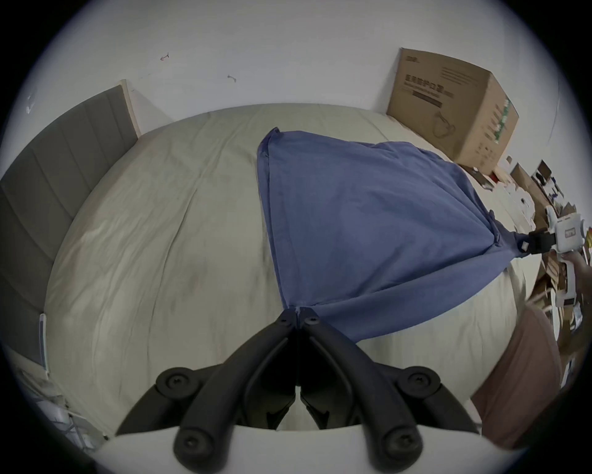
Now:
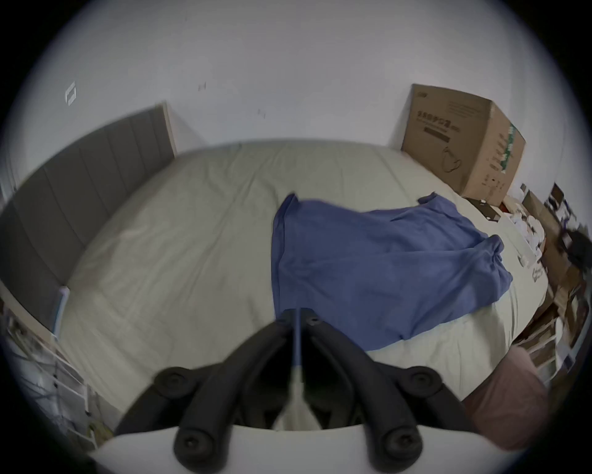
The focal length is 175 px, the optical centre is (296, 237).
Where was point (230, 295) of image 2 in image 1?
[202, 300]
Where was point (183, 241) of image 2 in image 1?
[143, 233]
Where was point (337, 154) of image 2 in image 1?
[319, 115]
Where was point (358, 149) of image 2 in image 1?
[341, 111]
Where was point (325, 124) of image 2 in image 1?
[303, 86]
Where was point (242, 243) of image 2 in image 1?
[212, 227]
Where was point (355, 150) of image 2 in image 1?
[339, 112]
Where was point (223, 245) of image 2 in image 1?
[188, 231]
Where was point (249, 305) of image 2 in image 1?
[230, 312]
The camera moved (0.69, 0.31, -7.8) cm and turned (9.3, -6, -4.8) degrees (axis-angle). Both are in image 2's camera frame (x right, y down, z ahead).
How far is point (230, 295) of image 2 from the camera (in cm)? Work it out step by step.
Match in image 1: (202, 300)
Lens distortion: too large to triangulate
Depth by eye: about 24.8 cm
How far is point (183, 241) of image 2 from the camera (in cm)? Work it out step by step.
Match in image 1: (143, 233)
Lens distortion: too large to triangulate
Depth by eye: about 32.6 cm
